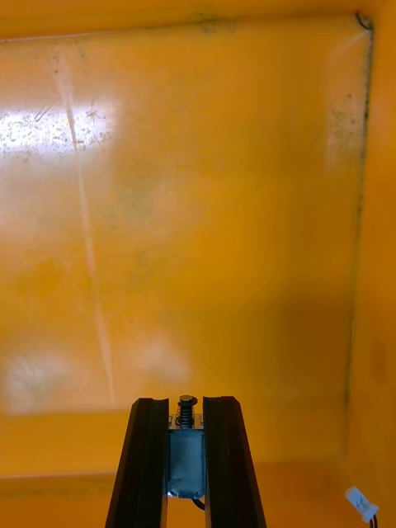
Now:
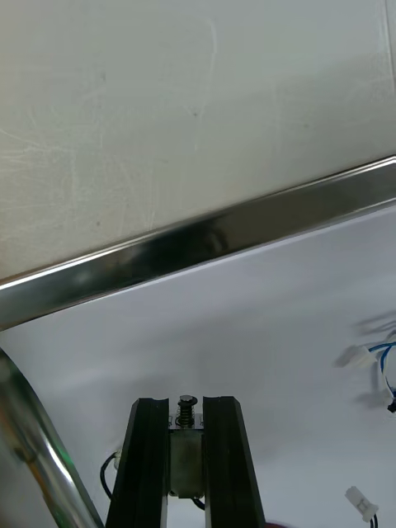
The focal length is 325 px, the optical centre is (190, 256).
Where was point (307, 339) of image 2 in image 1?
out of view
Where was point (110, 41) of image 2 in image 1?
out of view
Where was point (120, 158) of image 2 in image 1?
out of view
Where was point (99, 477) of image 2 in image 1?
out of view
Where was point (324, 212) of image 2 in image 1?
out of view
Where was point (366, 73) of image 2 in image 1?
out of view
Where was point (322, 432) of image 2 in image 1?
out of view
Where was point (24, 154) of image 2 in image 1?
out of view
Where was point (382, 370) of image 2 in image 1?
out of view
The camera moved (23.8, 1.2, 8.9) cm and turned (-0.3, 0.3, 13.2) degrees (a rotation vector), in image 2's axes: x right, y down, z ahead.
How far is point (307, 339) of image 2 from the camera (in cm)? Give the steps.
In image 1: out of view, so can't triangulate
Depth ~ 12.5 cm
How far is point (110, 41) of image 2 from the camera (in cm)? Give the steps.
In image 1: out of view, so can't triangulate
Depth ~ 9.8 cm
